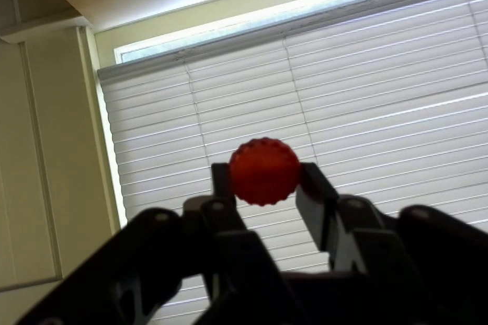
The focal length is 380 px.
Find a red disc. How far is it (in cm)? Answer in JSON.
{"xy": [263, 161], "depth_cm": 15.6}
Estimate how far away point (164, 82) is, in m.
0.778
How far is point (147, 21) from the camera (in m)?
0.816
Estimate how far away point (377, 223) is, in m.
0.116
